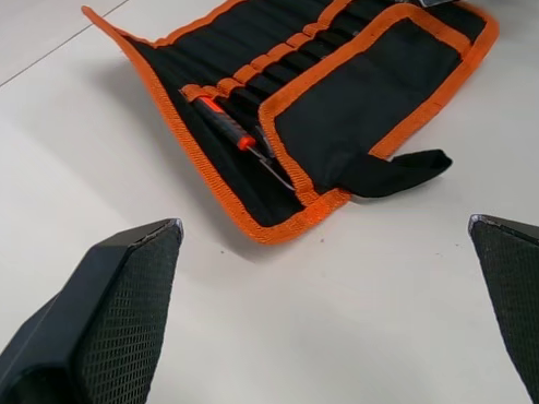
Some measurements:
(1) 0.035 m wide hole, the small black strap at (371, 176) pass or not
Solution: Yes.
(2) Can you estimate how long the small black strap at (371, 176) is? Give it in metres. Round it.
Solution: 0.05
